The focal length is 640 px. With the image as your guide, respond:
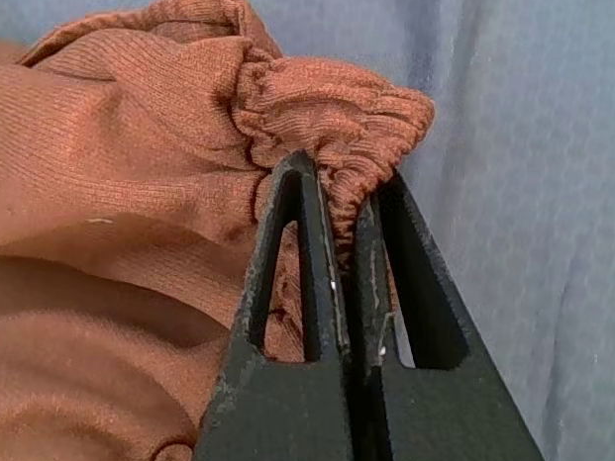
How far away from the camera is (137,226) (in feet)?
0.559

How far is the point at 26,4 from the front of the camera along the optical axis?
0.850ft

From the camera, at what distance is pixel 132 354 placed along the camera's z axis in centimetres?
19.3

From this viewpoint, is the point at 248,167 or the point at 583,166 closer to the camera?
the point at 248,167

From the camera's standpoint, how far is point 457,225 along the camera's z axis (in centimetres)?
20.4

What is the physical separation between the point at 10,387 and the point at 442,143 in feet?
0.506

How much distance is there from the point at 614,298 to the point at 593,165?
4.3 cm

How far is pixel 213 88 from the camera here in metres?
0.146

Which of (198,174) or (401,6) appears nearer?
(198,174)

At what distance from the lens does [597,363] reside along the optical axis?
0.188m

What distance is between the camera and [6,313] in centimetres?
20.6

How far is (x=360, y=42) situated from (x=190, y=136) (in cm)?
9.5

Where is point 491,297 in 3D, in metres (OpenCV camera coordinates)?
(0.055, 0.020, 0.196)

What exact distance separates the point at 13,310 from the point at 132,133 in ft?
0.274

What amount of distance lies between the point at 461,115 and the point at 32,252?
14.4cm

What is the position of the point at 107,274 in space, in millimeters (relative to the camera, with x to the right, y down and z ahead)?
(-61, 13, 194)

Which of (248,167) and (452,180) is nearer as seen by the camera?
(248,167)

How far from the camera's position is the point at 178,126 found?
0.155 m

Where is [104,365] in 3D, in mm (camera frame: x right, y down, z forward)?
(-62, 41, 195)

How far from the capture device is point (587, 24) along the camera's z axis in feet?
0.718

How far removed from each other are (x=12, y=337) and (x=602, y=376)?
17.7 centimetres
